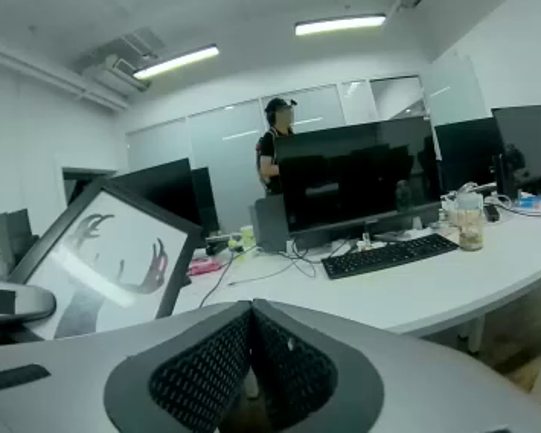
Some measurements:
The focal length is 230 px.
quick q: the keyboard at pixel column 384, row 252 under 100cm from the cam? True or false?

true

